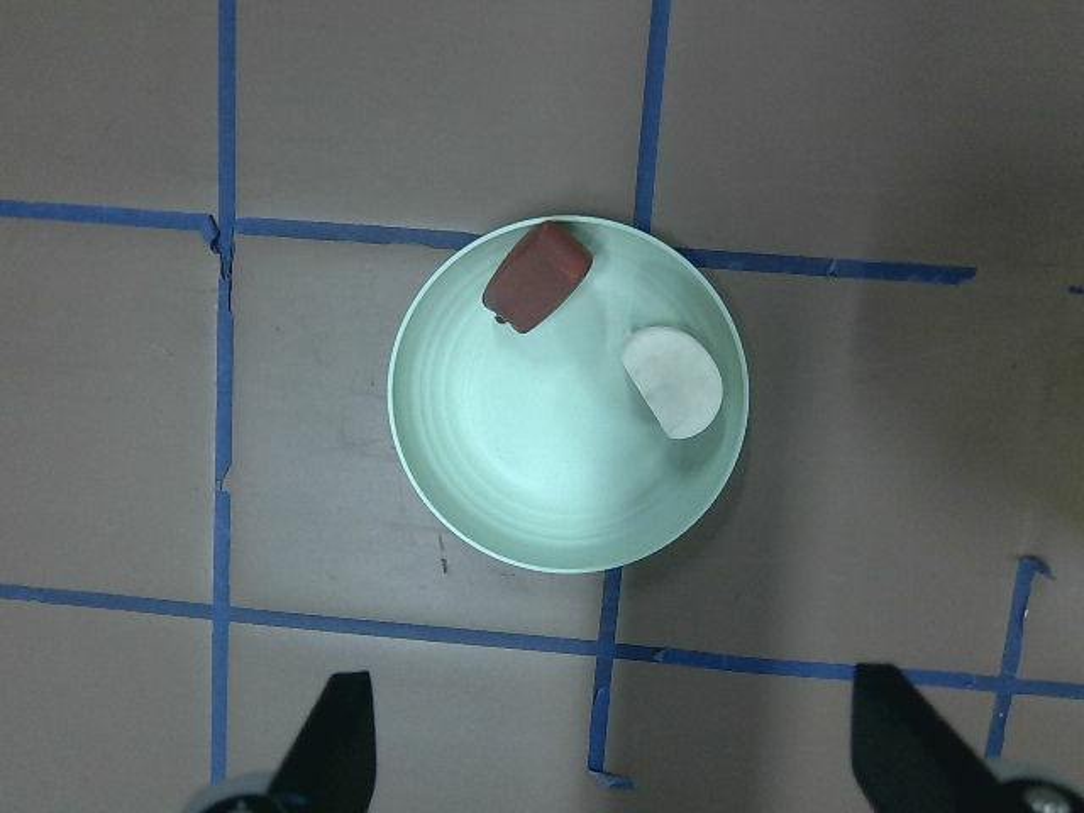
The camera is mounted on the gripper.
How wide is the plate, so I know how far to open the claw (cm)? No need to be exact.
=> ~20 centimetres
